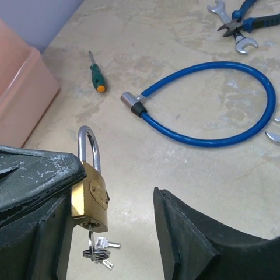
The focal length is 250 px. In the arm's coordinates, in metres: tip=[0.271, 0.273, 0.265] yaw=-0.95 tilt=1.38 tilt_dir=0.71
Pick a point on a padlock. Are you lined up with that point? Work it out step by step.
Padlock: at (90, 196)
Spot straight below the gripper: (190, 249)
Error right in the picture ≈ -0.007 m
Error up in the picture ≈ -0.010 m, ignoring height (the point only appears above the landing spot because of the viewpoint)
Picture right, in the arm's axes = (cos(yaw), sin(yaw)) = (cos(-0.95), sin(-0.95)) = (0.582, -0.813)
Picture up, in the arm's axes = (-sin(yaw), cos(yaw)) = (0.813, 0.582)
Move = error right * picture right + error up * picture up = -0.007 * (0.582, -0.813) + (-0.010) * (0.813, 0.582) = (-0.012, 0.000) m
New position = tip + move = (0.271, 0.273) + (-0.012, 0.000) = (0.259, 0.273) m
Distance to move = sqrt((-0.012)^2 + 0.000^2) = 0.012 m
Lined up (within 0.02 m)? 0.012 < 0.02, so yes
